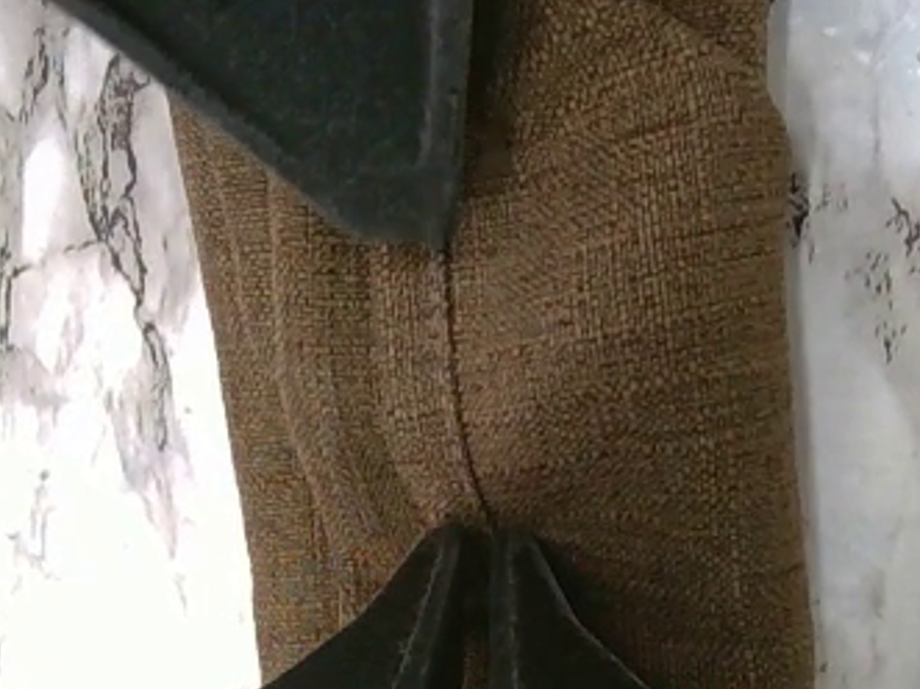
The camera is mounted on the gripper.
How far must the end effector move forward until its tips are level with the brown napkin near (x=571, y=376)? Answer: 0.9cm.
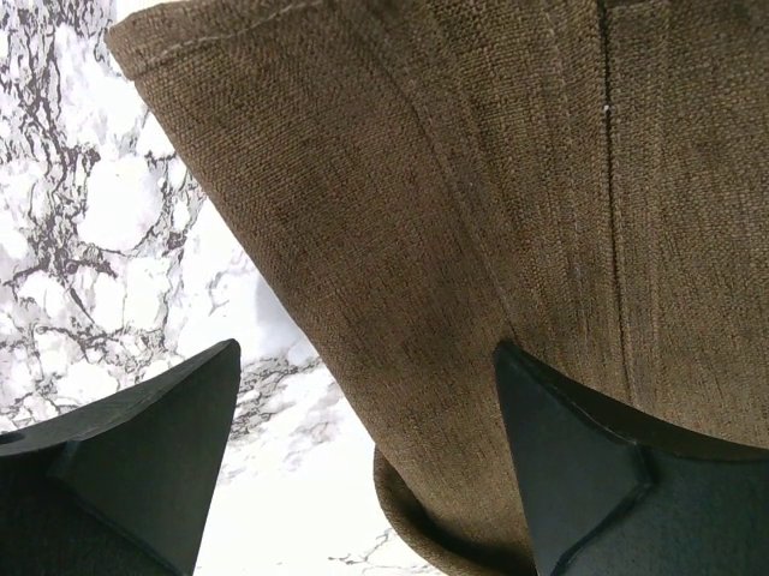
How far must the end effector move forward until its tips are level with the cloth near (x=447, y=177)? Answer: 1.5cm.
